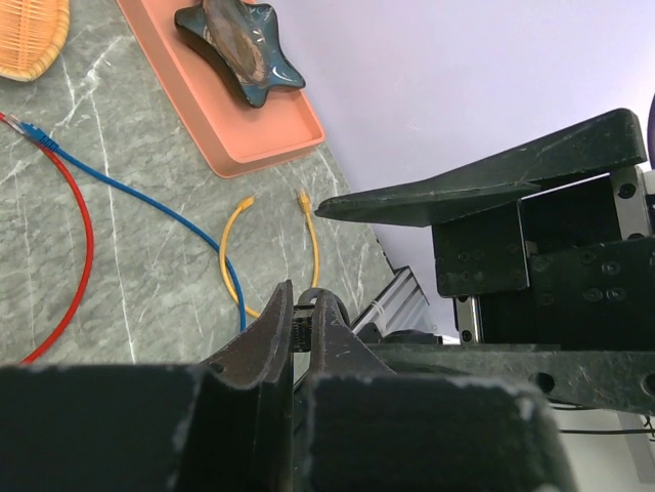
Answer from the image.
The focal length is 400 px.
Tell me how far into the scene the point at (559,283) sits, measured from the camera.
16.3 centimeters
I want to know how far the point at (342,335) is from the camera.
9.6 centimeters
Verify: the point at (527,189) has smaller depth from the camera than the point at (476,18). (yes/no)
yes
